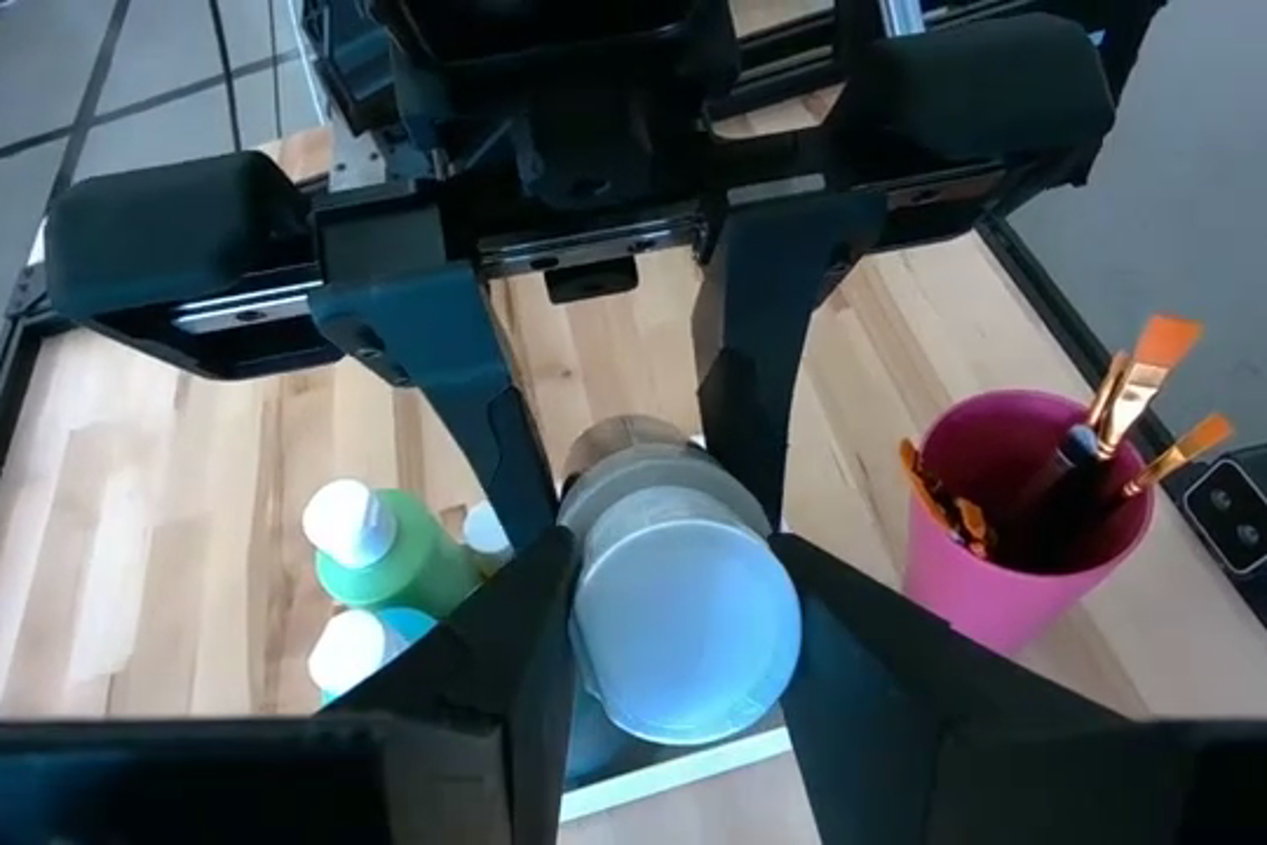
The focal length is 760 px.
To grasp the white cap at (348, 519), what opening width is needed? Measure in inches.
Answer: About 1.3 inches
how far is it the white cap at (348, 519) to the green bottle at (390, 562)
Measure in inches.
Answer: About 1.0 inches
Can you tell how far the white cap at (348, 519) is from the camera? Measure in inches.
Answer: About 10.7 inches
